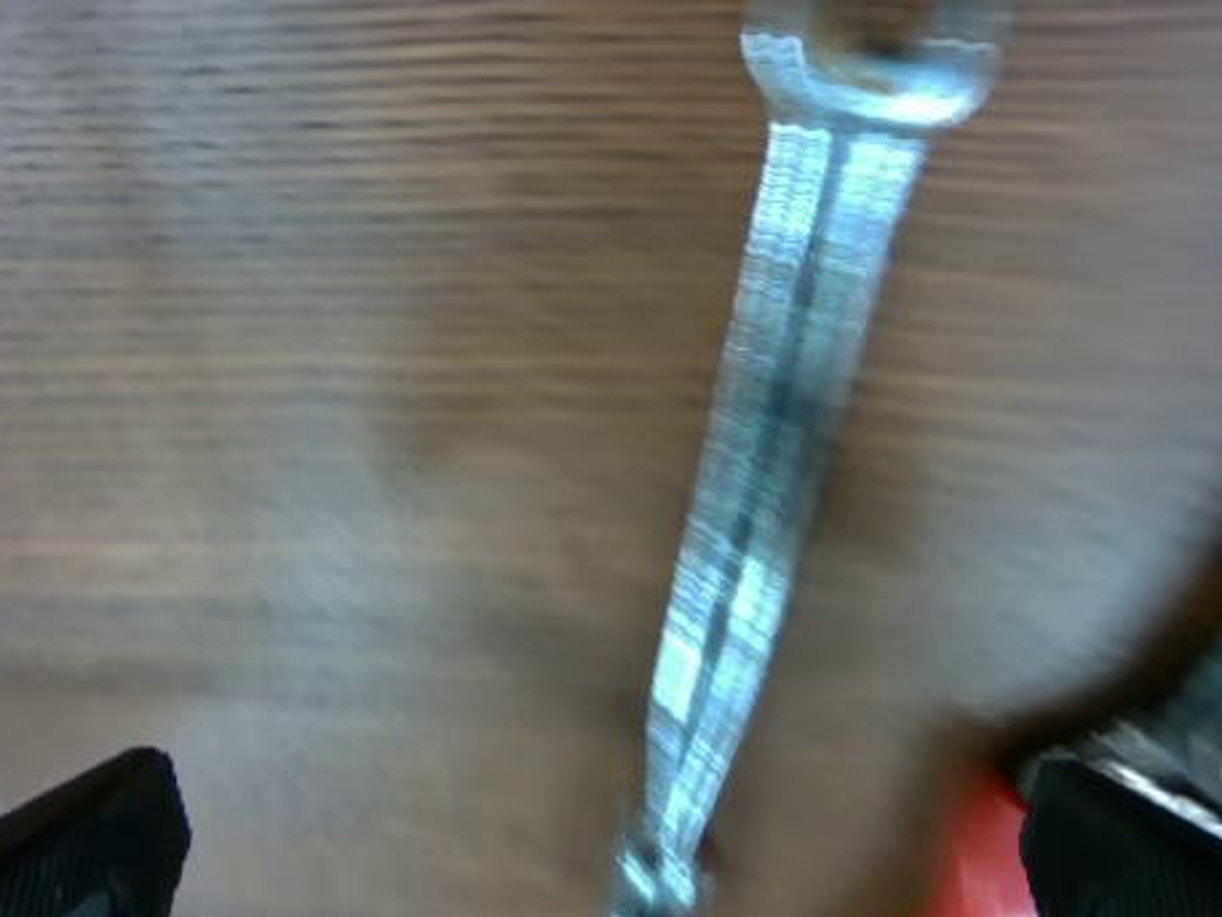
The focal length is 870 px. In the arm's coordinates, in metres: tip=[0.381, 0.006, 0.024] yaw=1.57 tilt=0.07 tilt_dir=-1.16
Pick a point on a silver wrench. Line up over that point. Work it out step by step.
Silver wrench: pixel (862, 105)
Spot straight below the gripper: (617, 618)
Offset right in the image ≈ 0.025 m
Offset up in the image ≈ 0.068 m
Image right, in the arm's axes = (cos(yaw), sin(yaw)) = (cos(1.57), sin(1.57)) = (0.001, 1.000)
Image up, in the arm's axes = (-sin(yaw), cos(yaw)) = (-1.000, 0.001)
Move = offset right × image right + offset up × image up = 0.025 × (0.001, 1.000) + 0.068 × (-1.000, 0.001) = (-0.068, 0.025) m
Goal = tip + move = (0.381, 0.006) + (-0.068, 0.025) = (0.313, 0.031) m
Length of the move = √((-0.068)² + 0.025²) = 0.072 m
Lined up before moving (within 0.02 m)? 0.072 ≥ 0.02, so no
